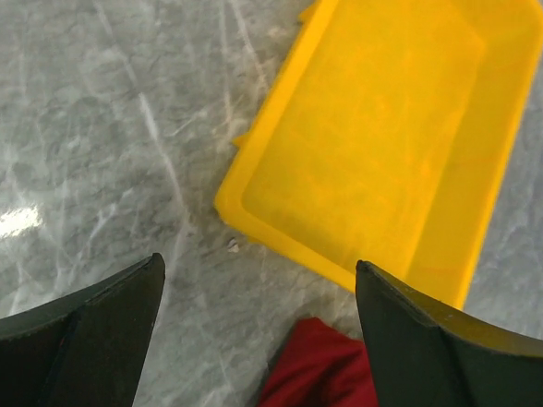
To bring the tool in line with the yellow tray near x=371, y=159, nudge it right.
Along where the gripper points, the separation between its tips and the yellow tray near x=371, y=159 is 191 millimeters.
